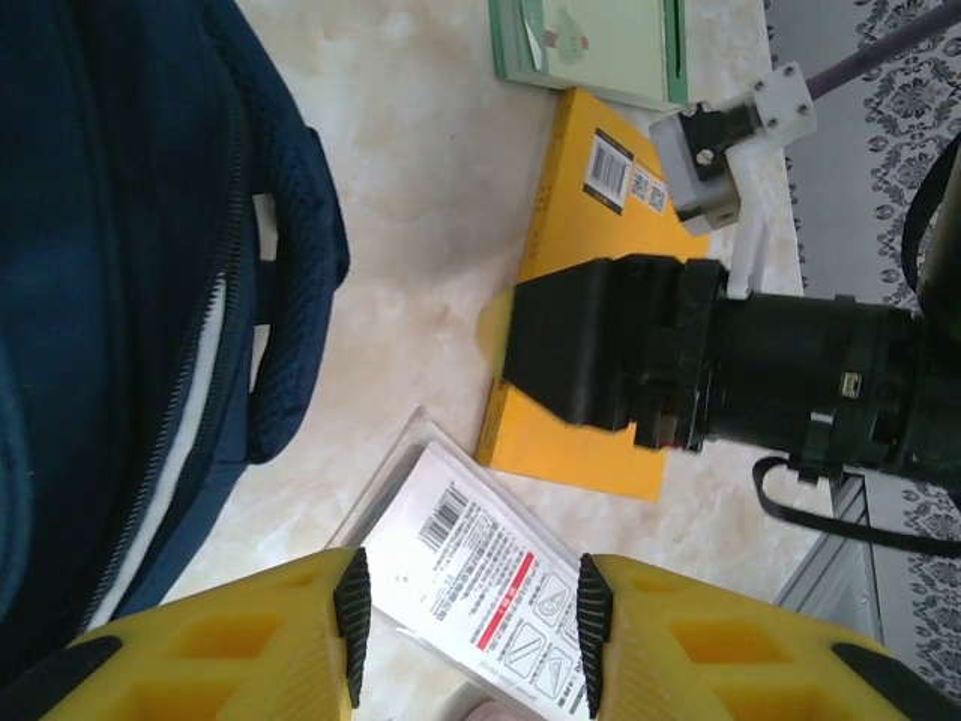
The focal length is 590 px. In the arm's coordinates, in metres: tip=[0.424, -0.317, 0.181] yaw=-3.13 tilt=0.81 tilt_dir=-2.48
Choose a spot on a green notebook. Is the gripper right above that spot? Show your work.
Green notebook: pixel (593, 45)
Where the gripper would land: (241, 477)
Gap right in the image ≈ 0.212 m
Gap up in the image ≈ 0.221 m
Image right, in the arm's axes = (cos(yaw), sin(yaw)) = (cos(-3.13), sin(-3.13)) = (-1.000, -0.012)
Image up, in the arm's axes = (-sin(yaw), cos(yaw)) = (0.012, -1.000)
Move = gap right · image right + gap up · image up = 0.212 · (-1.000, -0.012) + 0.221 · (0.012, -1.000) = (-0.209, -0.224) m
New position = tip + move = (0.424, -0.317) + (-0.209, -0.224) = (0.215, -0.541) m
Distance to move = √((-0.209)² + (-0.224)²) = 0.306 m
Lined up (within 0.02 m)? 0.306 ≥ 0.02, so no
